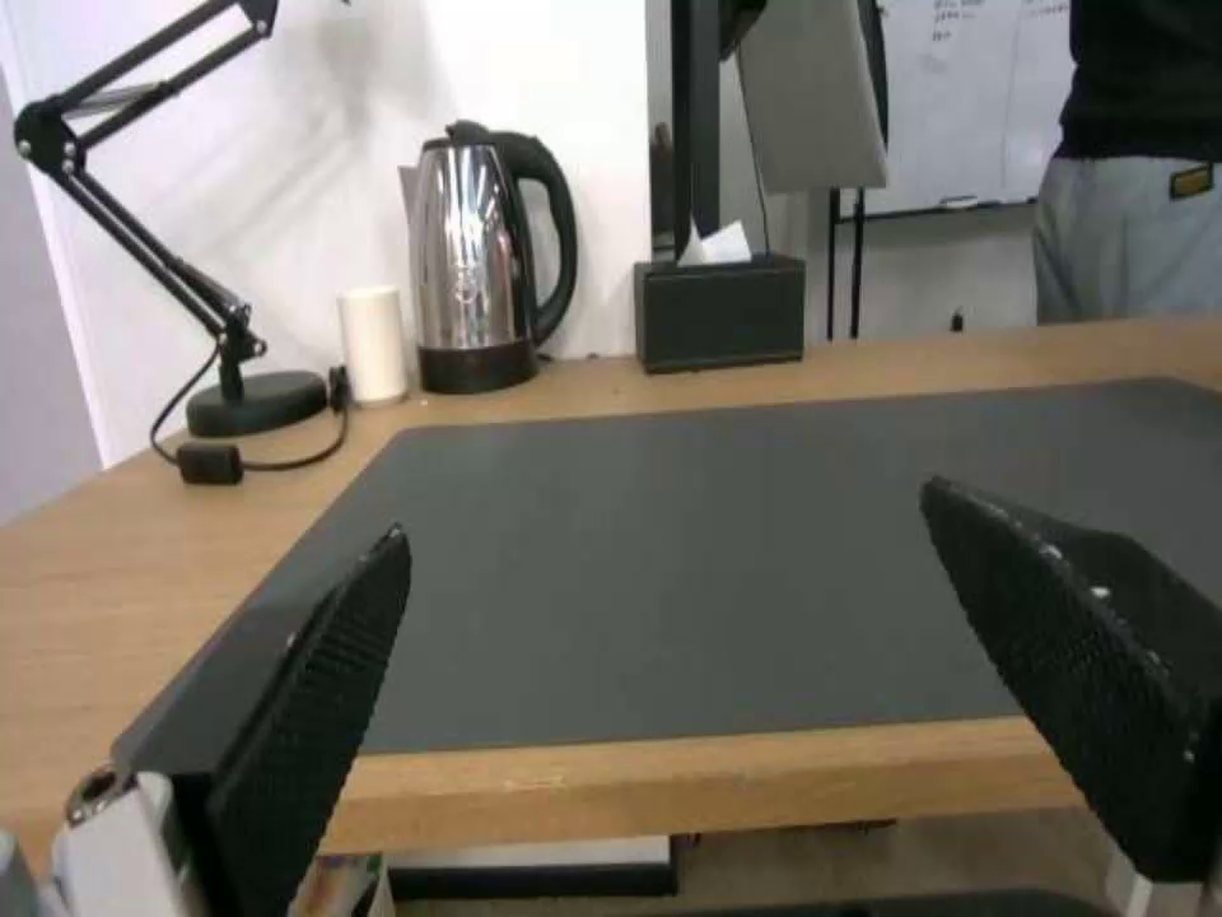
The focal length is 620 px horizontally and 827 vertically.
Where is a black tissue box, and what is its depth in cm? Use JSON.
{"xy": [707, 316], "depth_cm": 71.8}
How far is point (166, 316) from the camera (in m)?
0.831
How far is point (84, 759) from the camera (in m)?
0.240
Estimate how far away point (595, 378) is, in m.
0.726
